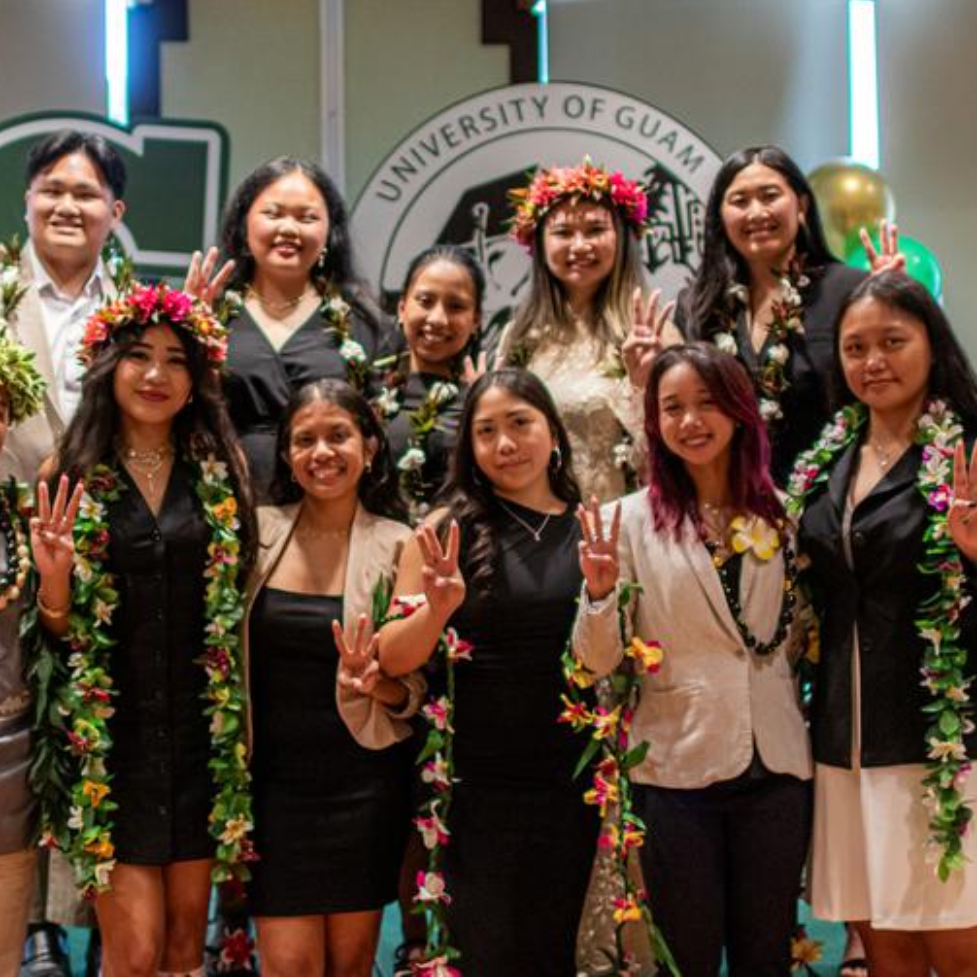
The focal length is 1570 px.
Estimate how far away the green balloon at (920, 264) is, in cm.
528.1
